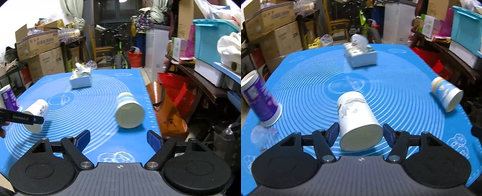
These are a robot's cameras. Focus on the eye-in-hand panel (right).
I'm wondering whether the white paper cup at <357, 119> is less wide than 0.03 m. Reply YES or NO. NO.
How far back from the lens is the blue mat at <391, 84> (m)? 0.300 m.
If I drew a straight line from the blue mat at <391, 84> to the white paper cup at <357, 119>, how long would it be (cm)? 20.3 cm.
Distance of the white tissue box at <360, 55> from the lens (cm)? 33.3 cm.
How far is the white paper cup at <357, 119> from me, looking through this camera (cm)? 12.8 cm.
